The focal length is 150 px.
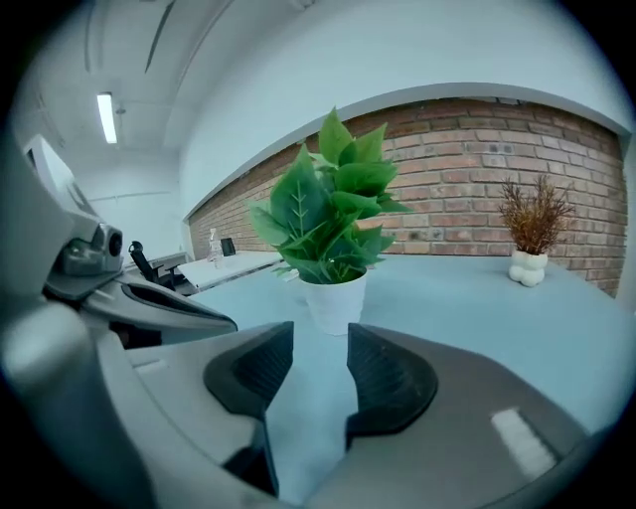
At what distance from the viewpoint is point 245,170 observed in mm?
1042

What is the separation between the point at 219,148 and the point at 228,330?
169.7 centimetres

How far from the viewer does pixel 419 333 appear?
0.603ft

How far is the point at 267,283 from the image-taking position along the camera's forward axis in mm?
462

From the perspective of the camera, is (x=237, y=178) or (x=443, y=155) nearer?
(x=443, y=155)

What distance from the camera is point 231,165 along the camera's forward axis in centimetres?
102.1

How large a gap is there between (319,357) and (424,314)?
0.632 feet

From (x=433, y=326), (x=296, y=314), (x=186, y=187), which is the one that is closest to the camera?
(x=433, y=326)

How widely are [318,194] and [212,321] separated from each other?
0.152 metres

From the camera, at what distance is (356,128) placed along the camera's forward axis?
0.585 m

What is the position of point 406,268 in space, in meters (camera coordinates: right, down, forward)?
(0.281, 0.055, 0.440)

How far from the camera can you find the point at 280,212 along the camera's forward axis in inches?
6.44

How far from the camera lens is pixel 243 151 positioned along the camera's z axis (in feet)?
2.937

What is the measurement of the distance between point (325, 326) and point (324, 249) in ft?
0.402

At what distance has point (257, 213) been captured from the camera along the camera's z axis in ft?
0.576

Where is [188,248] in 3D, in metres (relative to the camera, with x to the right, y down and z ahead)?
(-2.957, -0.083, 2.766)

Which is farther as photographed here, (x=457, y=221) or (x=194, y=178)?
(x=194, y=178)

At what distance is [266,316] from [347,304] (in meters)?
0.184

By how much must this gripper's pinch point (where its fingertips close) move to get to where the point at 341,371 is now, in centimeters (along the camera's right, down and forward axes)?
(3.4, 9.2, 4.6)

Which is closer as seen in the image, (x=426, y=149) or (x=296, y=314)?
(x=296, y=314)

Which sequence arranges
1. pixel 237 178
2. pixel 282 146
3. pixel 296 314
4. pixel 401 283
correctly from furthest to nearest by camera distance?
1. pixel 237 178
2. pixel 282 146
3. pixel 401 283
4. pixel 296 314

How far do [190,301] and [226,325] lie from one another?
4.1 cm

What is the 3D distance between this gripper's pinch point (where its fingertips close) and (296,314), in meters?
0.196

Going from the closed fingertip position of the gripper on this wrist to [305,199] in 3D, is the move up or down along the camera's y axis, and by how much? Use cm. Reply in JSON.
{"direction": "up", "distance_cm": 10.9}

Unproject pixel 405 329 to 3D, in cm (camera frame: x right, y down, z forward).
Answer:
(13.5, 12.1, 20.0)

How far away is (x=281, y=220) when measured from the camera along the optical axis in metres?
0.170

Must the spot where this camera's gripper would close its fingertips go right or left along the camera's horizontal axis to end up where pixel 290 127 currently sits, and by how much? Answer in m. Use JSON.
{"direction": "left", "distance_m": 0.142}
